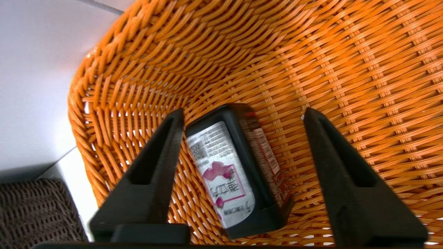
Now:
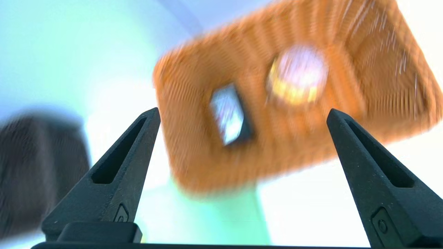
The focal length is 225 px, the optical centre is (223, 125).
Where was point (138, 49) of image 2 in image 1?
[39, 100]
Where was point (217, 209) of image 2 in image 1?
out of view
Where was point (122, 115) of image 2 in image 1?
hidden
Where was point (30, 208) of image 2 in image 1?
out of view
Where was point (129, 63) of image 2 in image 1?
[50, 117]
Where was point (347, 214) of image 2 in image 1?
out of view
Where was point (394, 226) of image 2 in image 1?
on the gripper
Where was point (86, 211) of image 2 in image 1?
on the gripper
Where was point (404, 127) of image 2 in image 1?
out of view
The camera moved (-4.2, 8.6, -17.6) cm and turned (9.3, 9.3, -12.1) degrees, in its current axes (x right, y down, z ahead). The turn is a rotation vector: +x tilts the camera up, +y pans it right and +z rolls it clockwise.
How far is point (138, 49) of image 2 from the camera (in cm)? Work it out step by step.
Match in image 1: (39, 100)
Lens distortion: small
With the camera's turn undone = (39, 100) rotated by (-9.3, -9.3, 12.1) degrees = (-19, 88)
Parallax in x = -19 - 138 = -157 px
Pixels from centre = -19 - 223 = -242 px
Depth = (focal length · move right - pixels from centre · move ahead) / parallax = (225 · (-4.2) - (-242) · (-17.6)) / (-157) = (-945 - 4259.2) / (-157) = -5204.2 / (-157) = 33.1 cm
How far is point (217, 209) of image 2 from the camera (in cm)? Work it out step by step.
Match in image 1: out of view, so can't triangulate
Depth ≈ 35.1 cm
